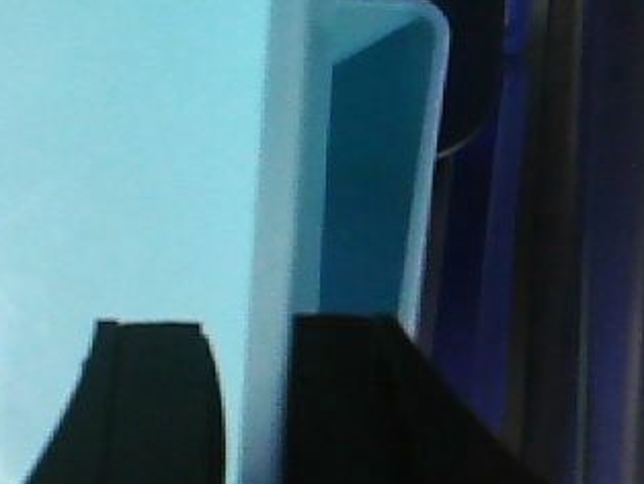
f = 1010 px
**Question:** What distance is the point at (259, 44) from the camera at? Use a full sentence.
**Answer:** The point at (259, 44) is at a depth of 0.210 metres.

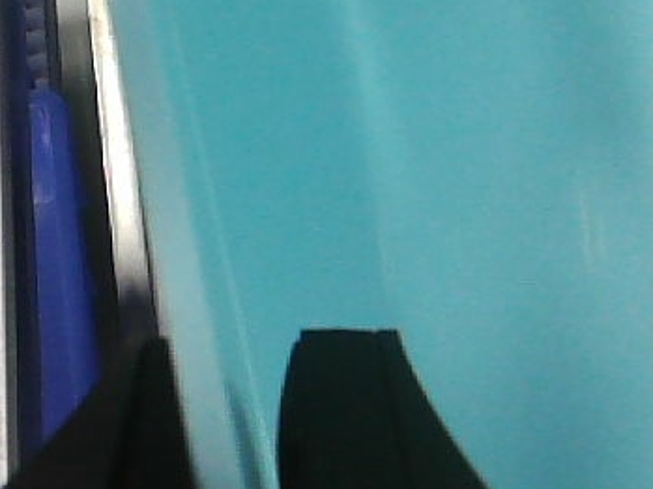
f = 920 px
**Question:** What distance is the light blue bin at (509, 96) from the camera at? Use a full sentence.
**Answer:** The light blue bin at (509, 96) is at a depth of 0.206 metres.

